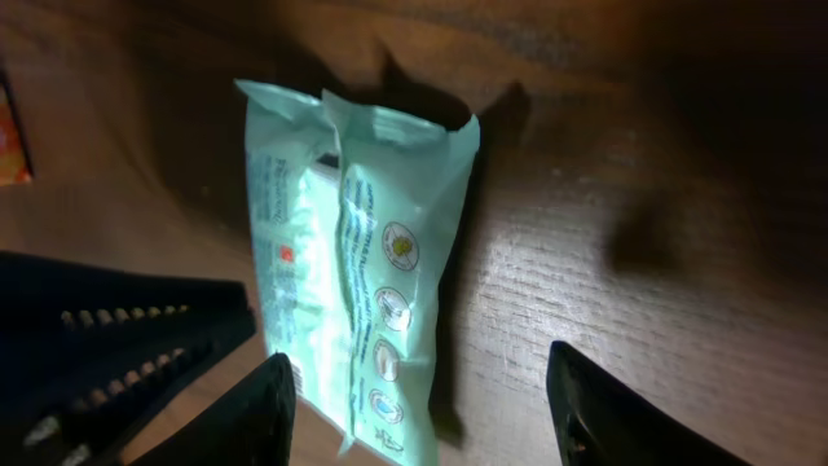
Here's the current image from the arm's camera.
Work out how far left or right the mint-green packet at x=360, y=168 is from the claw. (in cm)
Left: 1.3 centimeters.

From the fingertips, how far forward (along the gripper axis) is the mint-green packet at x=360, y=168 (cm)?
3.3 centimeters.

